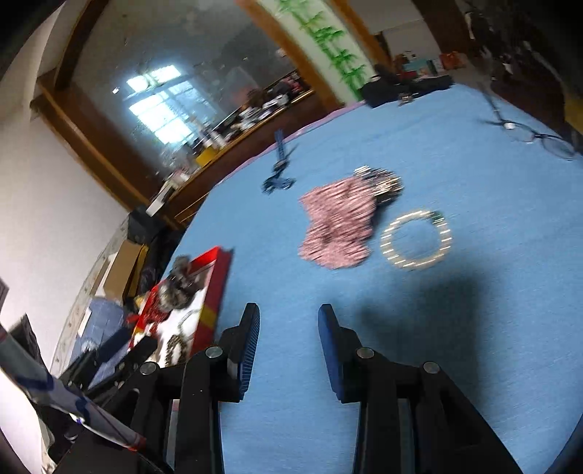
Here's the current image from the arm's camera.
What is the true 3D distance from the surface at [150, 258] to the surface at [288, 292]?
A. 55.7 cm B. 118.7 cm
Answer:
B. 118.7 cm
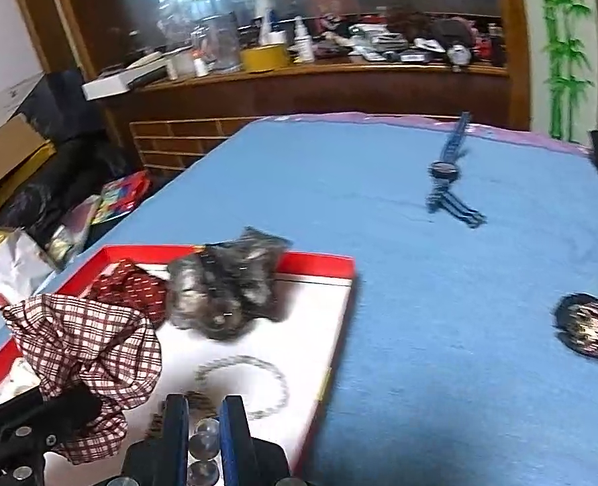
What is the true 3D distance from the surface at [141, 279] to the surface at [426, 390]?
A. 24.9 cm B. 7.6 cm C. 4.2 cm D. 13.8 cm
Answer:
A. 24.9 cm
